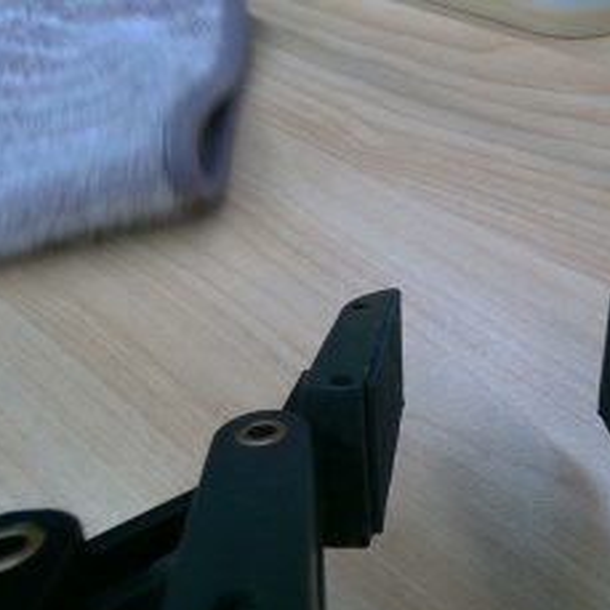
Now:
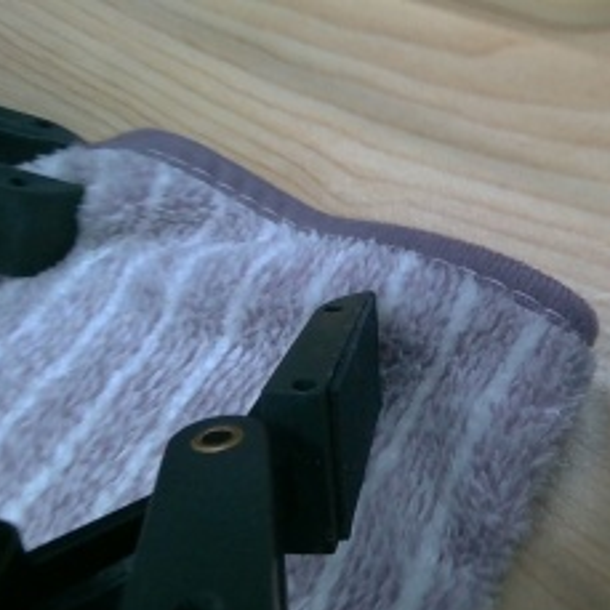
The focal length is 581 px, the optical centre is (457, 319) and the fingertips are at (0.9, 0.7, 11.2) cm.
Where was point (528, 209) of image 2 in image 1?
[509, 156]
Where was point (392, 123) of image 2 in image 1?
[408, 95]
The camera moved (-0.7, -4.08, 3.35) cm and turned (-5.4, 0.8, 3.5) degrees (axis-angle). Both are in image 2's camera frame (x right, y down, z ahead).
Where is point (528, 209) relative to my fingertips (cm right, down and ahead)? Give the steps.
Match in image 1: (509, 156)
Lens distortion: small
Corrected for the turn = (509, 156) rotated by (5.4, -0.8, -3.5) degrees = (490, 93)
Disparity in y = 93 - 209 = -116 px
Pixels from centre = 93 - 319 = -226 px
Depth = (focal length × move down - pixels from centre × move ahead) / disparity = (581 × (-4.08) - (-226) × 3.35) / (-116) = (-2370.48 - (-757.1)) / (-116) = -1613.38 / (-116) = 13.9 cm
Right of the camera = (x - centre x) × depth / focal length = (528 - 457) × 13.9 / 581 = 1.7 cm
Down from the camera = (y - centre y) × depth / focal length = (209 - 319) × 13.9 / 581 = -2.6 cm
From the fingertips = (right, down, depth) - fingertips = (1.7, -2.6, 13.9) - (0.9, 0.7, 11.2) = (0.8, -3.3, 2.7) cm
Between the fingers? no
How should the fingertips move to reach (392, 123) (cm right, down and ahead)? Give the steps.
Match in image 1: (408, 95)
Lens distortion: small
Corrected for the turn = (408, 95) rotated by (5.4, -0.8, -3.5) degrees = (382, 33)
Disparity in y = 33 - 123 = -90 px
Pixels from centre = 33 - 319 = -286 px
Depth = (focal length × move down - pixels from centre × move ahead) / disparity = (581 × (-4.08) - (-286) × 3.35) / (-90) = (-2370.48 - (-958.1)) / (-90) = -1412.38 / (-90) = 15.7 cm
Right of the camera = (x - centre x) × depth / focal length = (392 - 457) × 15.7 / 581 = -1.8 cm
Down from the camera = (y - centre y) × depth / focal length = (123 - 319) × 15.7 / 581 = -5.3 cm
From the fingertips = (right, down, depth) - fingertips = (-1.8, -5.3, 15.7) - (0.9, 0.7, 11.2) = (-2.7, -6.0, 4.5) cm
Between the fingers? no
